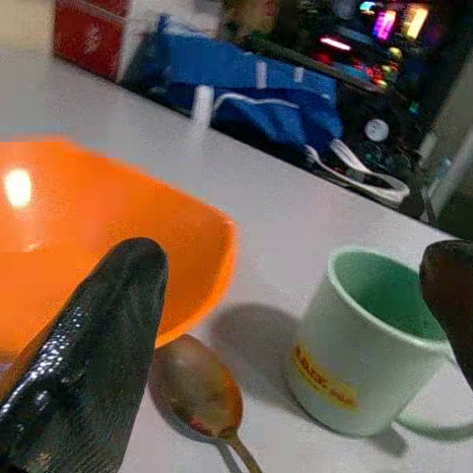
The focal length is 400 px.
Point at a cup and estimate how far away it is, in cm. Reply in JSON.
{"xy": [371, 344], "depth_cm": 18.6}
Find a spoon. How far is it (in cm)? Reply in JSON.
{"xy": [198, 386], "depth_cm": 21.1}
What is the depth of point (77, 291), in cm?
7.1
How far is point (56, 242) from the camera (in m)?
0.268
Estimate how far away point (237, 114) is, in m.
0.659
